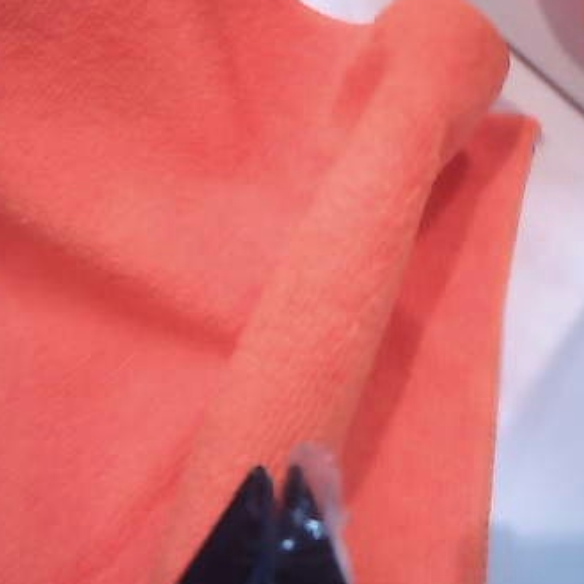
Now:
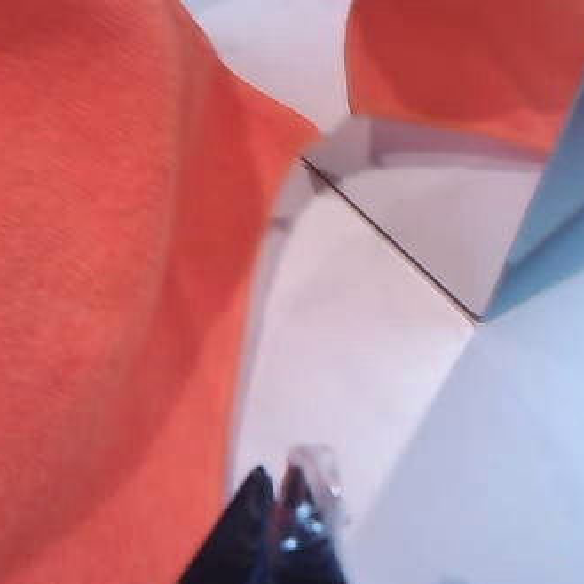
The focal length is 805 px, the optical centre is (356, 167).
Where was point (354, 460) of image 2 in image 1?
[526, 322]
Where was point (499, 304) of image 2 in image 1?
out of view
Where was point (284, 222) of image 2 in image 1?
hidden
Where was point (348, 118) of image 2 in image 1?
out of view
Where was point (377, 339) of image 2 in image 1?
[550, 200]
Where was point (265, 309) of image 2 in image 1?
hidden
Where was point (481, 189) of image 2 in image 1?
out of view
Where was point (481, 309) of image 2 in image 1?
out of view
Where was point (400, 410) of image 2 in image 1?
[576, 274]
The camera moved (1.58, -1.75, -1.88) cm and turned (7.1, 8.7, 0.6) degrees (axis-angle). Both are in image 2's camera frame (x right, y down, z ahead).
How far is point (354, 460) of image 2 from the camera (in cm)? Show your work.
In image 1: (526, 322)
Lens distortion: small
Corrected for the turn = (526, 322) rotated by (-7.1, -8.7, -0.6) degrees = (407, 423)
Shift in x = 407 - 354 = 53 px
Pixels from centre = 407 - 356 = 51 px
Depth = (focal length × move right - pixels from centre × move ahead) / shift = (805 × 1.58 - 51 × (-1.88)) / 53 = (1271.9 - (-95.88)) / 53 = 1367.78 / 53 = 25.8 cm
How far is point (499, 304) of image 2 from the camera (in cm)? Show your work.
In image 1: out of view, so can't triangulate
Estimated depth ≈ 29.3 cm
